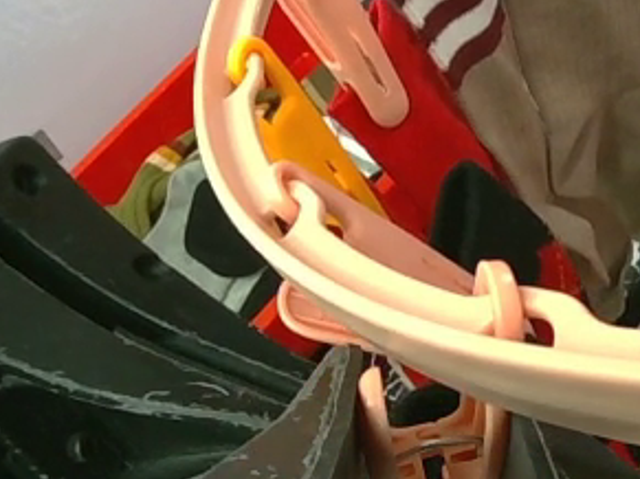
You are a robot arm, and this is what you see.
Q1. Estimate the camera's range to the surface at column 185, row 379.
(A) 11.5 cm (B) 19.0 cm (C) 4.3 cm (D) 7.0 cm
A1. B

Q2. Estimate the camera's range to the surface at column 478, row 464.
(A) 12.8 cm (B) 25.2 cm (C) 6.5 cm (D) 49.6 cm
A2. A

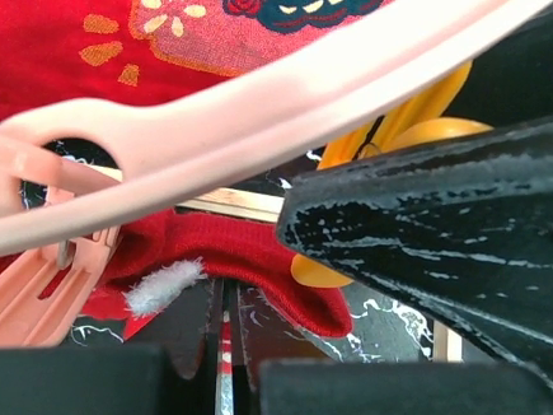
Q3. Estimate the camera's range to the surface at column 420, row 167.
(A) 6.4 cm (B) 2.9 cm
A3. A

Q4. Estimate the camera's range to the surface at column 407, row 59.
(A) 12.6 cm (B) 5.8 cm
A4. B

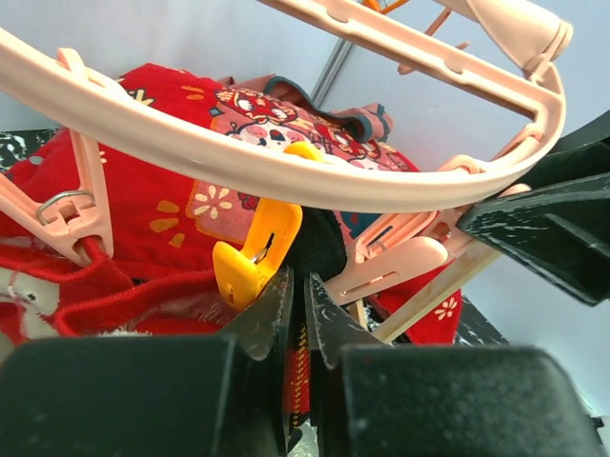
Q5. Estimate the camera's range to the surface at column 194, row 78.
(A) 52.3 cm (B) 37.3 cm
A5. A

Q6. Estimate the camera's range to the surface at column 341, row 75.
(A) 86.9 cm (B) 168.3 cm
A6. A

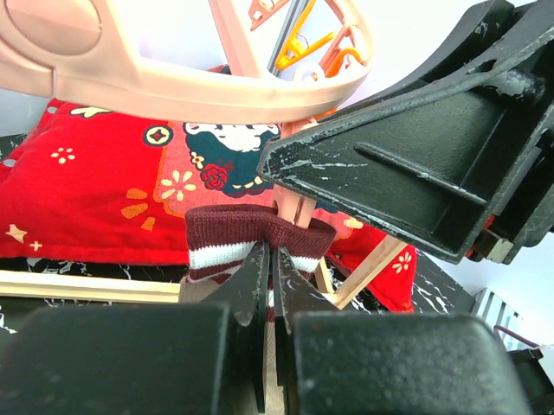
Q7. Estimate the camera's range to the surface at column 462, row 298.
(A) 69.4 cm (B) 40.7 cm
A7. A

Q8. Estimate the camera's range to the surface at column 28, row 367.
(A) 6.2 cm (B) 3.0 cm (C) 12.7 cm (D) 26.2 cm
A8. B

